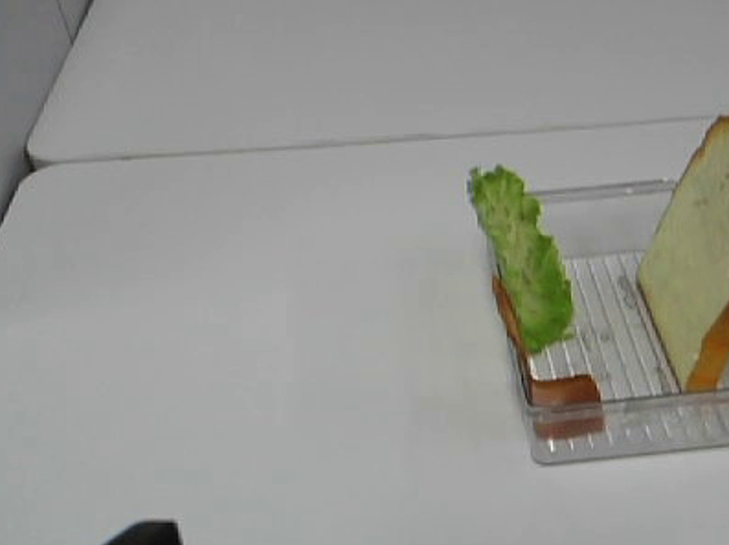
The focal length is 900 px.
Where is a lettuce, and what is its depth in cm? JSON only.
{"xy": [527, 257], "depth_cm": 56.8}
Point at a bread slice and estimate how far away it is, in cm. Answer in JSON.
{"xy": [724, 230], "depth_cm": 48.9}
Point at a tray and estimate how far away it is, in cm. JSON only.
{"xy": [601, 226], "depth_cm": 61.2}
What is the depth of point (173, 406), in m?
0.526
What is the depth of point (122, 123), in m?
0.756
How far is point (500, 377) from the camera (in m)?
0.540
